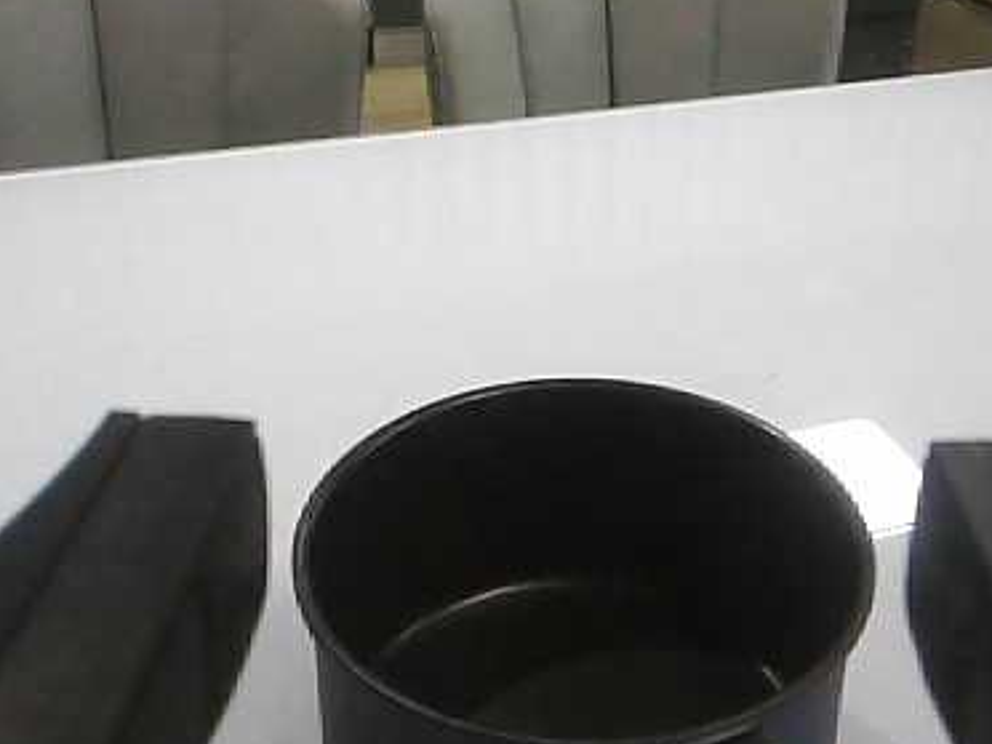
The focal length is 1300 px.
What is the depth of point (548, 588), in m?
0.480
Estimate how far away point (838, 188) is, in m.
0.848
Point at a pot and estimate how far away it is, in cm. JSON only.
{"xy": [582, 593], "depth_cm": 47.8}
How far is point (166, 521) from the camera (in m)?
0.093
